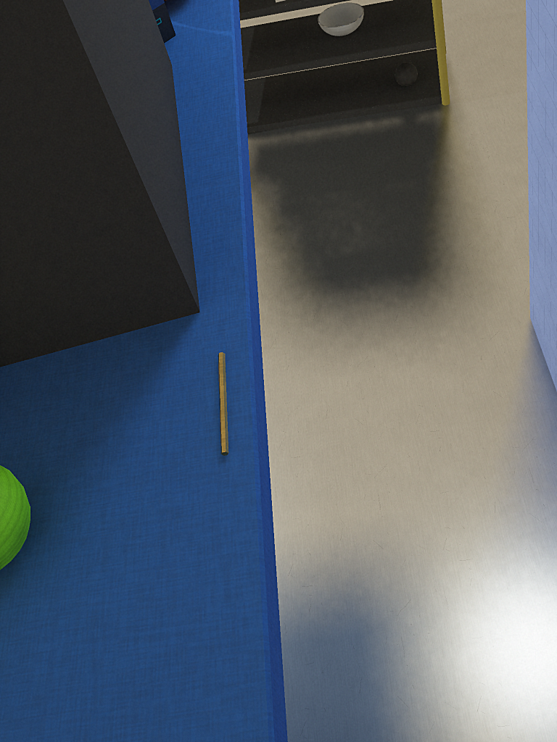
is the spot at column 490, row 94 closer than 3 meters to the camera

Yes.

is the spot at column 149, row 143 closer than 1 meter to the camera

Yes.

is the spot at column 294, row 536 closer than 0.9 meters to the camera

No.

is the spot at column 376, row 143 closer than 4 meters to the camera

Yes.

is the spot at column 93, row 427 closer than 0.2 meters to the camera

No.

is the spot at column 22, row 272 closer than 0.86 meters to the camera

Yes.

